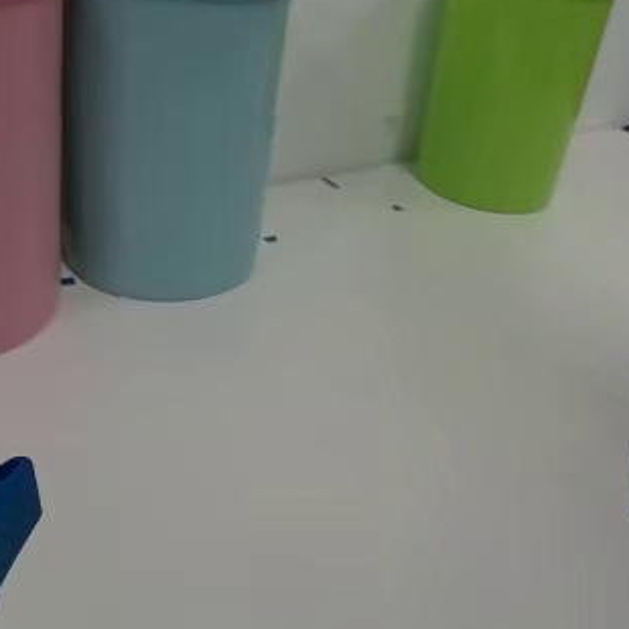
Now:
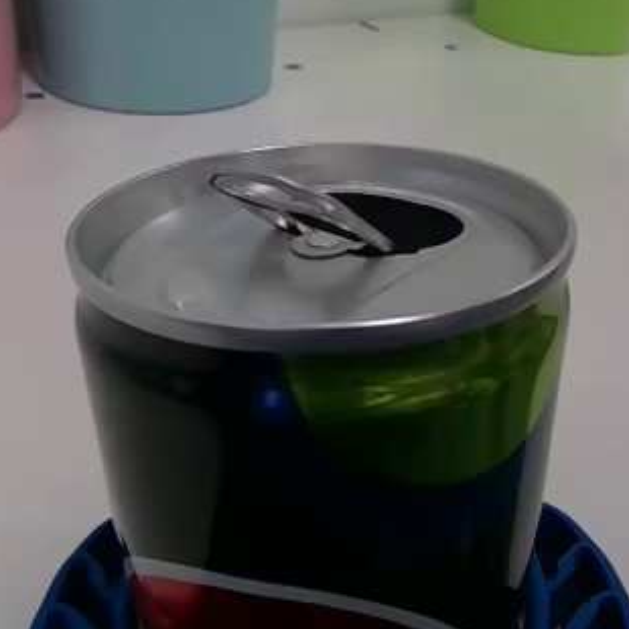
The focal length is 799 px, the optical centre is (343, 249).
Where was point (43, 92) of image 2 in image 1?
[75, 278]
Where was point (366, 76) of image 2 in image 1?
[330, 246]
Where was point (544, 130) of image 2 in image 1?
[473, 306]
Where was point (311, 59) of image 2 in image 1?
[283, 227]
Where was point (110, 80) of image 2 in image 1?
[132, 277]
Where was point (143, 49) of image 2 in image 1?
[160, 256]
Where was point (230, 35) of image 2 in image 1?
[227, 239]
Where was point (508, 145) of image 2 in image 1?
[444, 324]
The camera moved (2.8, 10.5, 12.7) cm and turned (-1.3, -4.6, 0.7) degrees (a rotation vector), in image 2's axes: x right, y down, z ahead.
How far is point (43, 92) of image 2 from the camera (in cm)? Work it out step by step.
In image 1: (75, 278)
Lens distortion: small
Corrected for the turn = (75, 278) rotated by (1.3, 4.6, -0.7) degrees = (145, 262)
Parallax in y = 262 - 92 = 170 px
Pixels from centre = 262 - 249 = 13 px
Depth = (focal length · move down - pixels from centre · move ahead) / parallax = (799 · 10.5 - 13 · 12.7) / 170 = (8389.5 - 165.1) / 170 = 8224.4 / 170 = 48.4 cm
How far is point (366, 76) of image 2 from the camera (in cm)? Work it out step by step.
In image 1: (330, 246)
Lens distortion: small
Corrected for the turn = (330, 246) rotated by (1.3, 4.6, -0.7) degrees = (394, 228)
Parallax in y = 228 - 76 = 152 px
Pixels from centre = 228 - 249 = -21 px
Depth = (focal length · move down - pixels from centre · move ahead) / parallax = (799 · 10.5 - (-21) · 12.7) / 152 = (8389.5 - (-266.7)) / 152 = 8656.2 / 152 = 56.9 cm
